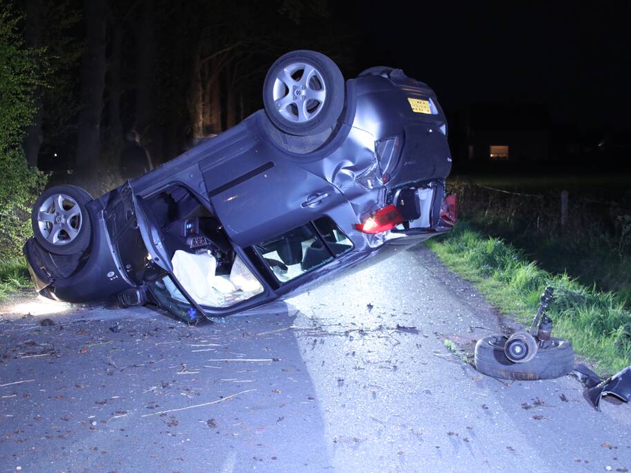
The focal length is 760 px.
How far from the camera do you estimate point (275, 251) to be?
807cm

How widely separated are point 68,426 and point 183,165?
296cm

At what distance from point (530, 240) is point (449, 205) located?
22.6 feet

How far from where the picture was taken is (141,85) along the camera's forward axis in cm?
2618

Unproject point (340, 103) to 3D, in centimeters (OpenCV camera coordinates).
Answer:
(21, -114, 654)

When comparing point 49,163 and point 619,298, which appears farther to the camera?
point 49,163

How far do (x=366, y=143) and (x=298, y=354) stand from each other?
1.96 meters

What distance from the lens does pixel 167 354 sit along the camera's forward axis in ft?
22.4

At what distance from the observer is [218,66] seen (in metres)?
36.4

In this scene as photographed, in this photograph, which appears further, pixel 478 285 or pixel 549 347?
pixel 478 285

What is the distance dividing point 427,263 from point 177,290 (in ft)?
15.8

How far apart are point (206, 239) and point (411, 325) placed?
2564 millimetres

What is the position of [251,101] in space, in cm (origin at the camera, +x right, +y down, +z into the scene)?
(-451, -946, 5340)

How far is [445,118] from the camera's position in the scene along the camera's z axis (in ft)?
24.4

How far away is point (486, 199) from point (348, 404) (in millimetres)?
16102

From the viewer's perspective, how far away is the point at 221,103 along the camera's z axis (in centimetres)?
4619

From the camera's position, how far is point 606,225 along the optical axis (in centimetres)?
1517

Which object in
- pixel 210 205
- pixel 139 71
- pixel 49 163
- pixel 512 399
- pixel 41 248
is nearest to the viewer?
pixel 512 399

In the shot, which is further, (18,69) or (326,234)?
(18,69)

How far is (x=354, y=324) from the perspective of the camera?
7.85 m

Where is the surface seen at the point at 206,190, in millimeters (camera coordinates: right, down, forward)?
(-1022, -434, 7132)

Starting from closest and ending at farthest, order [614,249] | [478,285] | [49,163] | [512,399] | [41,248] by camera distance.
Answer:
[512,399] < [41,248] < [478,285] < [614,249] < [49,163]

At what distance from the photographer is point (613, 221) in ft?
47.5
